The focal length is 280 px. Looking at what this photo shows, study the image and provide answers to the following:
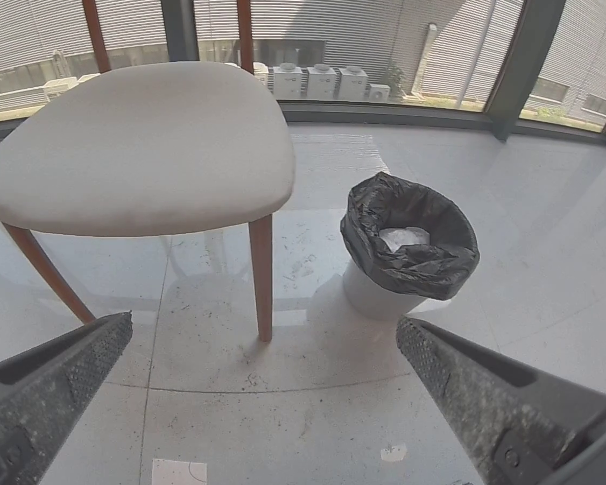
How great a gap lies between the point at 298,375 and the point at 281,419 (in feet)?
0.31

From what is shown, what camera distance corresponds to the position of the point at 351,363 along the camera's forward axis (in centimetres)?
59.9

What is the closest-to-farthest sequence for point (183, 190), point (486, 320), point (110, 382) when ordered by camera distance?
point (183, 190)
point (110, 382)
point (486, 320)

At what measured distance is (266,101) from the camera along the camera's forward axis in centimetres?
33.1

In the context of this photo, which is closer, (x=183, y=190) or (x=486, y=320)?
(x=183, y=190)

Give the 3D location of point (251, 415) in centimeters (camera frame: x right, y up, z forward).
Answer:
(-8.8, -33.8, 50.4)

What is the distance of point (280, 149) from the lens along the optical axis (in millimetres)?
276

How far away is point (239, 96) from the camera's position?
327mm

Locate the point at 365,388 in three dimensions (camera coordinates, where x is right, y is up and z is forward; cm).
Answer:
(13.6, -30.6, 57.2)

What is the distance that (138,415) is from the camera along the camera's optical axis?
0.45 m

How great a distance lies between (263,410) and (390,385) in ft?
0.88

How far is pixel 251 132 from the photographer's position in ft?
0.92

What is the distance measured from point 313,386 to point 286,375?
0.06m

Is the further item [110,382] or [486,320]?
[486,320]

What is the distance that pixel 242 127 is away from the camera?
28.4cm

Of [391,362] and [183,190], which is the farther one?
[391,362]

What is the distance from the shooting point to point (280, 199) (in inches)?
10.13

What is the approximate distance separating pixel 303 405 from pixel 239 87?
22.79 inches

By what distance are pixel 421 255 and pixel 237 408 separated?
1.419 ft

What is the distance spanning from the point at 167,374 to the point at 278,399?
225mm

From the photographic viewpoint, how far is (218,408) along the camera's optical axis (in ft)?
1.64

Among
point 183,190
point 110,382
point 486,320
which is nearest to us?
point 183,190

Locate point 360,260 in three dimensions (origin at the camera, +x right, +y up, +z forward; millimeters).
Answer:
(95, -30, 465)
